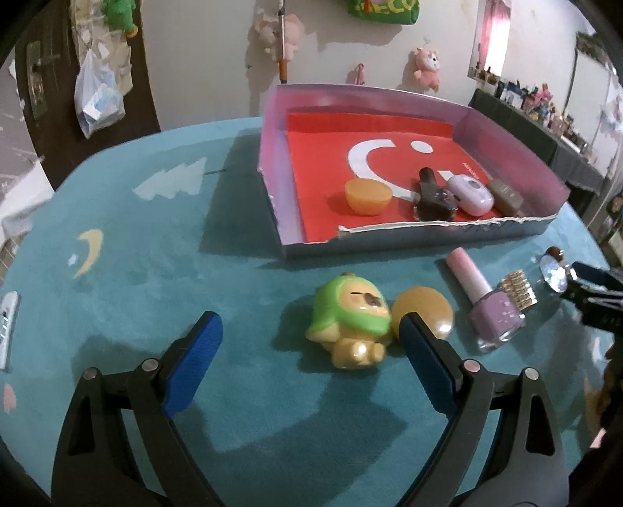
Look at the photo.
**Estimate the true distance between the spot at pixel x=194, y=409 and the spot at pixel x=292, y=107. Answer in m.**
0.321 metres

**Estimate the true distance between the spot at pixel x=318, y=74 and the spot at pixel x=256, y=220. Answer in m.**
1.132 metres

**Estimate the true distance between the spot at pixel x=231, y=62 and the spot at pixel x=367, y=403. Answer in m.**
1.279 metres

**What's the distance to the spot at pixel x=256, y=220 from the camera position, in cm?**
18.5 centimetres

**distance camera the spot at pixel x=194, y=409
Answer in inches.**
3.8 inches

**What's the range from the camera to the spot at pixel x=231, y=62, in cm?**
84.5 centimetres

